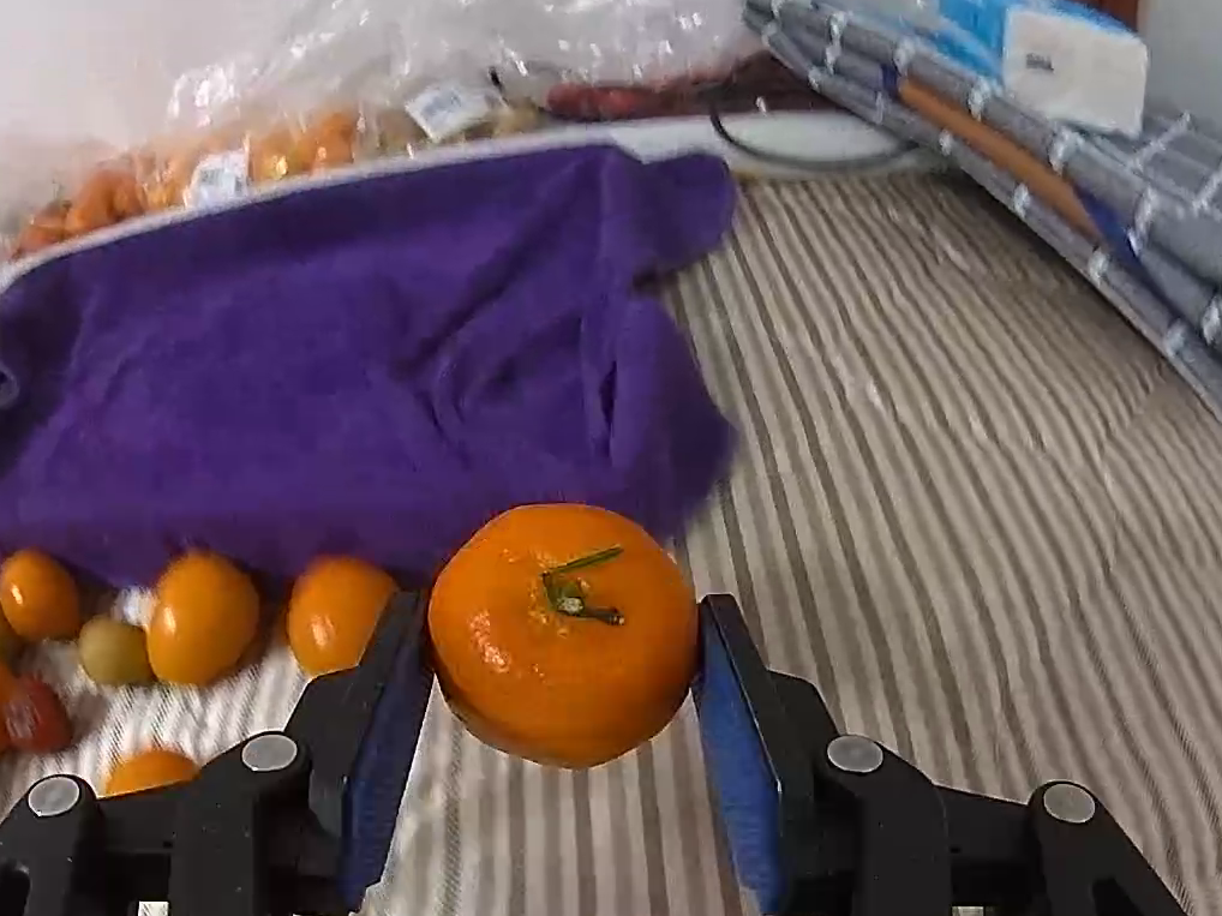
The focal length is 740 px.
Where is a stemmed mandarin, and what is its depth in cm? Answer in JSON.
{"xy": [563, 650], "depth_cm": 10.1}
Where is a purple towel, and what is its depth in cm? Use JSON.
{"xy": [333, 353], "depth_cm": 29.2}
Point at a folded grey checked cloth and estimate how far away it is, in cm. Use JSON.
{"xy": [1149, 209], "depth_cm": 19.8}
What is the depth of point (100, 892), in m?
0.055
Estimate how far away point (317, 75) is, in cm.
43.0
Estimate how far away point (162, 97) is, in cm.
46.6
